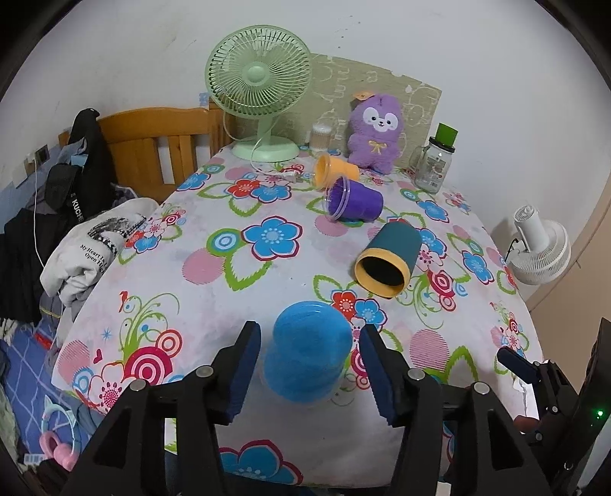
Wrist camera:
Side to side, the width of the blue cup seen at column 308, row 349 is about 4.8 cm.
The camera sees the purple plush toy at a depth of 49.3 cm.
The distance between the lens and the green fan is 35.0 cm.
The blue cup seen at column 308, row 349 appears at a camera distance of 13.6 cm.
